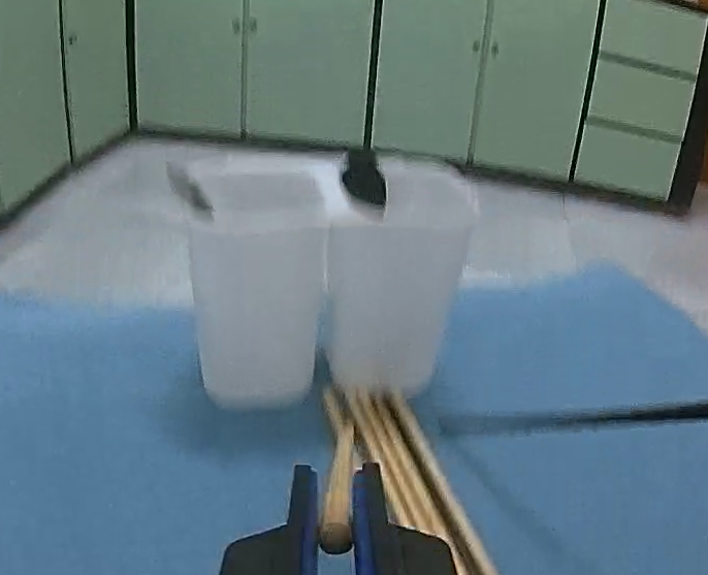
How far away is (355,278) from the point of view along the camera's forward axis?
328 mm

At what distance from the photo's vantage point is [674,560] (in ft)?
0.905

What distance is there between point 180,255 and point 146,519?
135.0 centimetres

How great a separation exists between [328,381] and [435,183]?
0.443 ft

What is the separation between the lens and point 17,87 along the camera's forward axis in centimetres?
160.1

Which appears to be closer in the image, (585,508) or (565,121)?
(585,508)

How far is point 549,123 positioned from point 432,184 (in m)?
1.867

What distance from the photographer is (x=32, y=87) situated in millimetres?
1677

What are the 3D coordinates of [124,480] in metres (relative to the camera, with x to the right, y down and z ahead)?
(-0.118, 0.099, 0.301)

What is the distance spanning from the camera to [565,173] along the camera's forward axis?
212.3 centimetres

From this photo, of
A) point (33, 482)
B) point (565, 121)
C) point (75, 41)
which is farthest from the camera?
point (565, 121)

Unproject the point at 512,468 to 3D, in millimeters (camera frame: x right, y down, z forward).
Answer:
(88, 99, 332)

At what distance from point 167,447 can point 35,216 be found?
167.6 centimetres

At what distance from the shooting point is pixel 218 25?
83.35 inches

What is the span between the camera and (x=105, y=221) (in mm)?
1718

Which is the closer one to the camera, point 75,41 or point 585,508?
point 585,508

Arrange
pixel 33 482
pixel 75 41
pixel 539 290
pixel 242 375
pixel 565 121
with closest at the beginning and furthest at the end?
pixel 33 482 < pixel 242 375 < pixel 539 290 < pixel 75 41 < pixel 565 121

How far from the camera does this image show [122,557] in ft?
0.855

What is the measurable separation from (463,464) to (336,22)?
198.3cm

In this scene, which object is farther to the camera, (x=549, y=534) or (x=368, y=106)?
(x=368, y=106)

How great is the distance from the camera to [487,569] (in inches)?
10.56

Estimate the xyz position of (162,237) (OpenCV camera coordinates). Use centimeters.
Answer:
(-51.5, -13.7, 165.3)

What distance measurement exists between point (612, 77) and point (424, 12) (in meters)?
0.662
